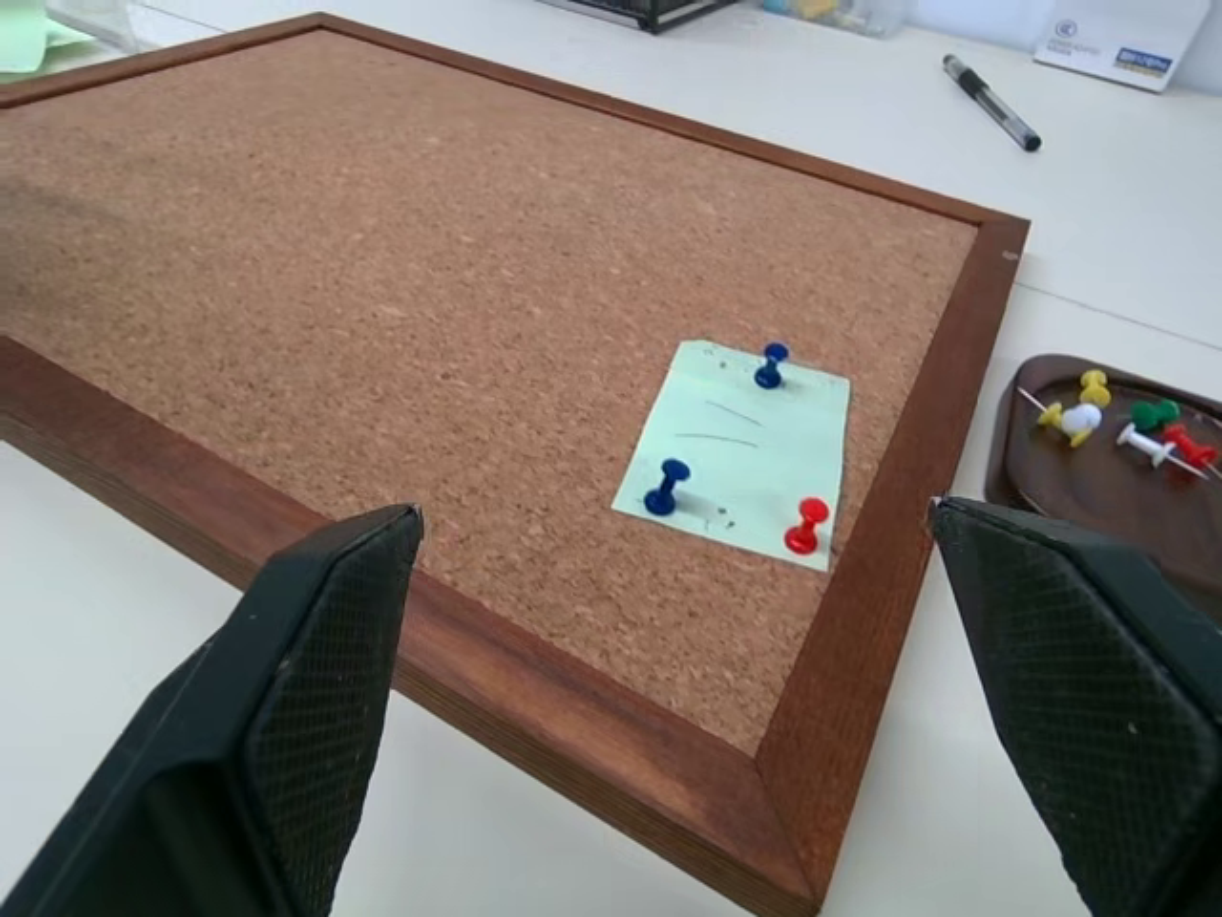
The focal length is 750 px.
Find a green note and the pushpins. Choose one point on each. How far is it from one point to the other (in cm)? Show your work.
Green note: at (741, 444), depth ≈ 18.9 cm
Pushpins: at (774, 363), depth ≈ 20.3 cm
Offset across the image ≈ 2.5 cm
Depth offset = 20.3 - 18.9 = 1.4 cm
Distance = √(offset across the image² + depth offset²) = √(2.5² + 1.4²) = 2.9 cm
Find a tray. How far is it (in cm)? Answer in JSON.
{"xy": [1041, 488], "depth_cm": 19.1}
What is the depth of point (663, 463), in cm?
18.2
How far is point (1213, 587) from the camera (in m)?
0.174
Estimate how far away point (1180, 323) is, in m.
0.284
